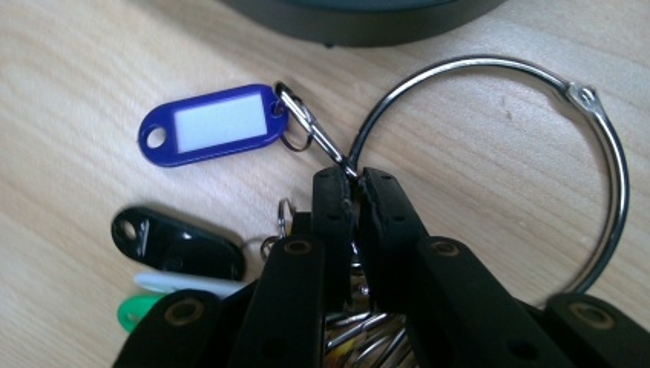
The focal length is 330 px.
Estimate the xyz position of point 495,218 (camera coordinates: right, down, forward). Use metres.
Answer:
(0.056, 0.011, 0.108)

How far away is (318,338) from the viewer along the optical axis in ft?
0.166

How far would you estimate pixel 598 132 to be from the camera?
0.102m

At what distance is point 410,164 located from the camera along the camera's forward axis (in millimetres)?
108

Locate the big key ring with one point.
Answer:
(491,164)

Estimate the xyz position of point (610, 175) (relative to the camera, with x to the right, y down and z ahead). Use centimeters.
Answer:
(9.0, -0.3, 10.3)

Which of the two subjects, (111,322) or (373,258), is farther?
(111,322)

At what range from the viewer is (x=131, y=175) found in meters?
0.115

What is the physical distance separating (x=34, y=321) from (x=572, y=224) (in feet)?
0.635

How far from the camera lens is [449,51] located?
10.2 cm

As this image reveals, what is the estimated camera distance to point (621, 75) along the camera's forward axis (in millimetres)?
99

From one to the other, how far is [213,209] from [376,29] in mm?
76

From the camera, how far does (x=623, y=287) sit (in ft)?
0.353

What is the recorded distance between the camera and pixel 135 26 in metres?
0.108

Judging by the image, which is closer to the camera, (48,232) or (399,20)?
(399,20)

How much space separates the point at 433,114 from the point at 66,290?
144 mm

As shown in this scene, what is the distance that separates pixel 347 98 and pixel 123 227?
3.46 inches

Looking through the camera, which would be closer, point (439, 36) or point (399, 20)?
point (399, 20)
